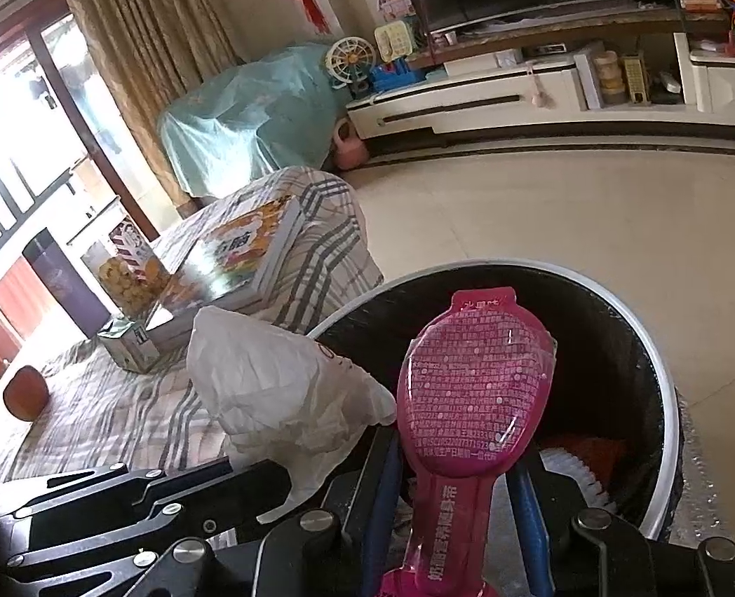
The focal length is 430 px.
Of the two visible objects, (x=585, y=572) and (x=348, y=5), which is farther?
(x=348, y=5)

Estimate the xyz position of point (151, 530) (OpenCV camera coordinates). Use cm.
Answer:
(-6.9, 6.7, 10.6)

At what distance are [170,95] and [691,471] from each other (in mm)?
2804

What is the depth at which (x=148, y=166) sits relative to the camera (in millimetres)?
2256

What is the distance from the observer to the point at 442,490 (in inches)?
3.74

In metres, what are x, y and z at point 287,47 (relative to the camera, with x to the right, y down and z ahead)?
(-0.496, -1.376, 2.083)

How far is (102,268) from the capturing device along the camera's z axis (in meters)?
0.509

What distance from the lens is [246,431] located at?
0.135m

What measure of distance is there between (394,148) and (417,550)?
6.551 ft

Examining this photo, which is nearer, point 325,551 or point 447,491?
point 325,551

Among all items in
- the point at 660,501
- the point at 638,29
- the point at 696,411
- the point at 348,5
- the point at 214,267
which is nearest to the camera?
the point at 660,501

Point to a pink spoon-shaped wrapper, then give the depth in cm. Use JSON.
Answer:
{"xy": [476, 387], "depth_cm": 10.2}

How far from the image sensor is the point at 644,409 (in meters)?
0.135

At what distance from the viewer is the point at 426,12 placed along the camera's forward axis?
57.77 inches

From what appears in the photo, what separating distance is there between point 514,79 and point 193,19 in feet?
6.857

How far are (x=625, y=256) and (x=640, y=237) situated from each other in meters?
0.086

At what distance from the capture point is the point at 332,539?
0.073m

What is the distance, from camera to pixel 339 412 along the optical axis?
140 millimetres
